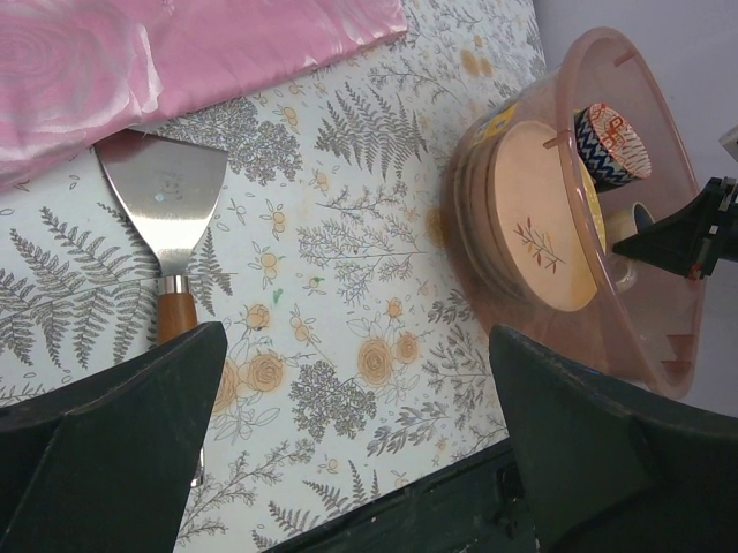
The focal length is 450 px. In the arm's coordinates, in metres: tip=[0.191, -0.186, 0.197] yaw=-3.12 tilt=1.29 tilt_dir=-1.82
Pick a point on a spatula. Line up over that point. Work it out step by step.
Spatula: at (165, 181)
Spot straight below the gripper: (161, 374)
Error right in the picture ≈ -0.016 m
Error up in the picture ≈ 0.122 m
Picture right, in the arm's axes = (cos(yaw), sin(yaw)) = (cos(-3.12), sin(-3.12)) = (-1.000, -0.022)
Picture up, in the arm's axes = (-sin(yaw), cos(yaw)) = (0.022, -1.000)
Move = error right × picture right + error up × picture up = -0.016 × (-1.000, -0.022) + 0.122 × (0.022, -1.000) = (0.019, -0.122) m
New position = tip + move = (0.191, -0.186) + (0.019, -0.122) = (0.210, -0.308) m
Length of the move = √(0.019² + (-0.122)²) = 0.123 m
Lined up already (within 0.02 m)? 0.123 ≥ 0.02, so no
